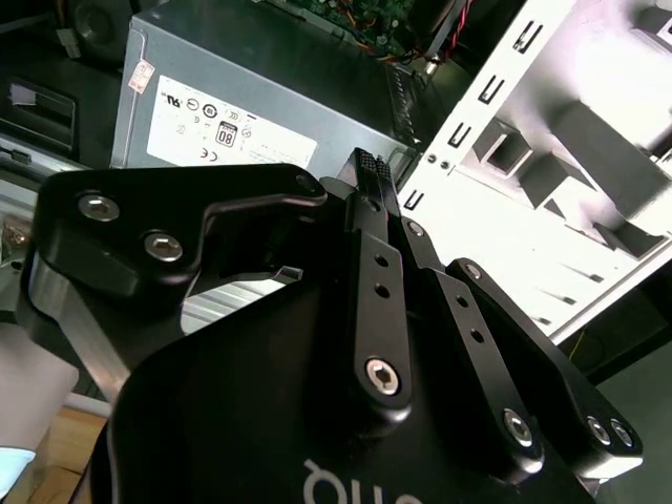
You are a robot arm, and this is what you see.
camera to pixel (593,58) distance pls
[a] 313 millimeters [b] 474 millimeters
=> [a]
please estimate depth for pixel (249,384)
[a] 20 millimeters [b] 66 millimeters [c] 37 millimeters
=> [b]
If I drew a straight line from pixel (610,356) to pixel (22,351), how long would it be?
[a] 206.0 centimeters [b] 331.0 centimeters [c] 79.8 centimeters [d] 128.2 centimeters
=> [a]
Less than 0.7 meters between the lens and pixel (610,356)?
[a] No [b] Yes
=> [a]
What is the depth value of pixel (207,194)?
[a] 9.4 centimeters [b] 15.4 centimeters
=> [a]
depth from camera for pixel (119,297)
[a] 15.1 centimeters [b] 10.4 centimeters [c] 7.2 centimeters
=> [c]
